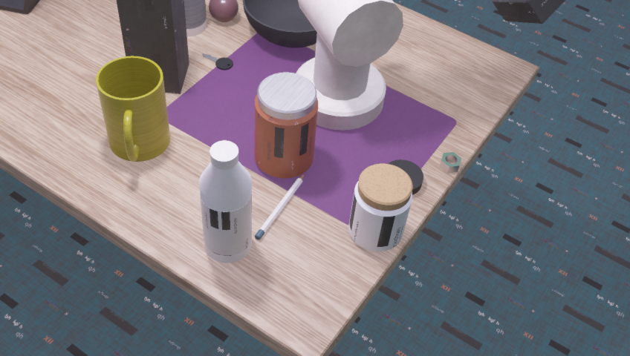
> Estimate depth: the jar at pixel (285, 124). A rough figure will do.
89 cm
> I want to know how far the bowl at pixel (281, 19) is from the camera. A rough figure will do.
119 cm
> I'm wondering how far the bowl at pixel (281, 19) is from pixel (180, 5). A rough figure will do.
23 cm
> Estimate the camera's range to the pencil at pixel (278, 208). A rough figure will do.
93 cm
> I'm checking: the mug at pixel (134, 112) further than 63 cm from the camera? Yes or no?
yes
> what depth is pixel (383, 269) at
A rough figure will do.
89 cm
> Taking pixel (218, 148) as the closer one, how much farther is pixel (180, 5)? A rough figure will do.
23 cm
